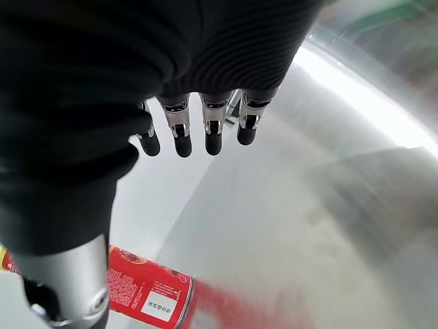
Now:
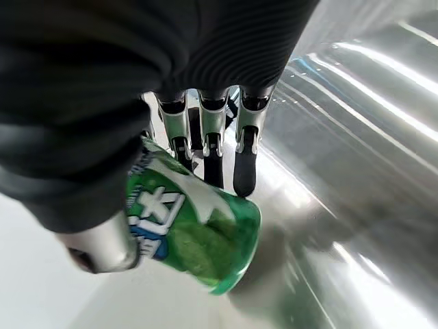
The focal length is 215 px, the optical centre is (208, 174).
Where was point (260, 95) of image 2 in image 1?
on the gripper
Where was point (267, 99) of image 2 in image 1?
on the gripper
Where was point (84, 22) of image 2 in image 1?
on the gripper
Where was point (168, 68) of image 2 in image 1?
on the gripper
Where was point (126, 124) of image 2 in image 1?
on the gripper
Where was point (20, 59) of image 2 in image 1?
on the gripper
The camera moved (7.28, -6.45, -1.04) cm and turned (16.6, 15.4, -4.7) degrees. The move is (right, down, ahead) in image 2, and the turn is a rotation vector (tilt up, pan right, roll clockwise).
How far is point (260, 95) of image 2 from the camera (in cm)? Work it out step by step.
Match in image 1: it moves with the camera, so can't triangulate
Depth by eye ≈ 11.2 cm
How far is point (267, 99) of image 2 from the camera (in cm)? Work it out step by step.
Match in image 1: it moves with the camera, so can't triangulate
Depth by eye ≈ 12.1 cm
